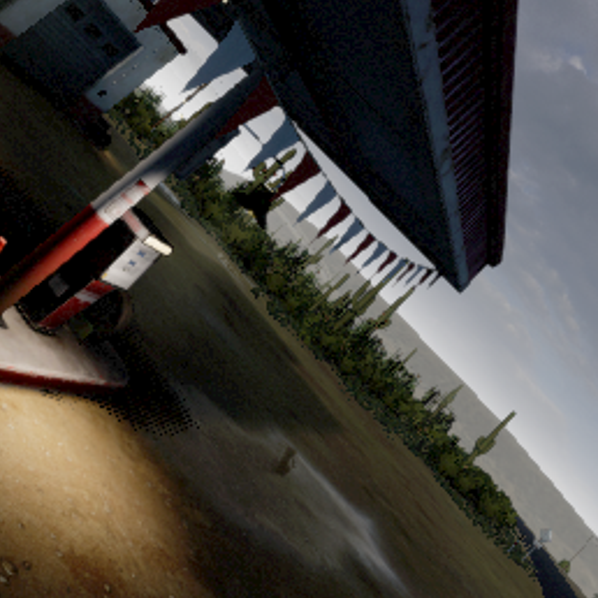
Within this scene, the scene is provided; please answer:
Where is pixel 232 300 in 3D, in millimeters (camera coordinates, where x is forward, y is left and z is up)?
(27443, 2153, 194)

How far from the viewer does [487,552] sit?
3524 cm

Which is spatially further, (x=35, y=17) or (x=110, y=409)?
(x=35, y=17)

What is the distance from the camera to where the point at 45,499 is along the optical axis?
6785 millimetres

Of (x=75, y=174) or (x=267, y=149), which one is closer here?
(x=267, y=149)

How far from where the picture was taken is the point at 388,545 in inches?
664

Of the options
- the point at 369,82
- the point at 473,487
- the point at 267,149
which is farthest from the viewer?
the point at 473,487

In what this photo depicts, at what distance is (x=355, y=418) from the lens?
32816 millimetres

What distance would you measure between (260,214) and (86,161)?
1618 cm

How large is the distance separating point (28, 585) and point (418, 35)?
14.5ft

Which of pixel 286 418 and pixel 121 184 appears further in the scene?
pixel 286 418

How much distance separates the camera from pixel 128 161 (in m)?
33.9

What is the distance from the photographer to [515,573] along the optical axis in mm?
38963

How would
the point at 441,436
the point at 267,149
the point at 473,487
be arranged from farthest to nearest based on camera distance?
the point at 441,436, the point at 473,487, the point at 267,149

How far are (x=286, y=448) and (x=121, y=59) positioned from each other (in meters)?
14.6

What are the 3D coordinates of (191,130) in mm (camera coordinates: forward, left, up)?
(7675, 1078, 1749)

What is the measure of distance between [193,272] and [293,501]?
12.2 meters

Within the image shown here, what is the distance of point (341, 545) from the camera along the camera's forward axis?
13554 mm

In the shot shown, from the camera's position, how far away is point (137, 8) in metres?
22.5

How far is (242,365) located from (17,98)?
8.88 meters

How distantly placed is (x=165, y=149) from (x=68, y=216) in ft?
24.9

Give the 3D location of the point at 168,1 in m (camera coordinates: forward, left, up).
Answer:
(2.91, 0.52, 1.19)

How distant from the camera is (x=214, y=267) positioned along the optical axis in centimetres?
3004
